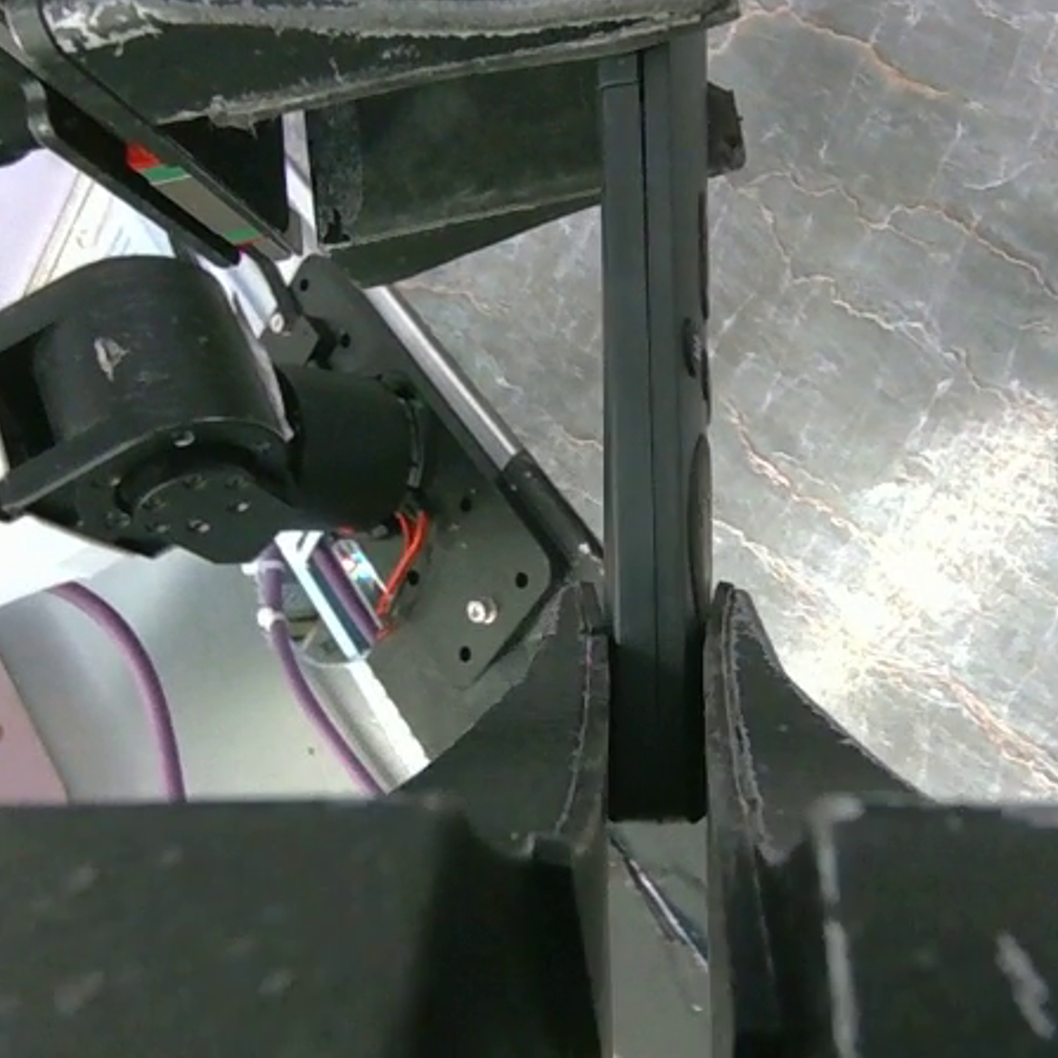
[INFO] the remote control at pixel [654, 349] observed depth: 5 inches
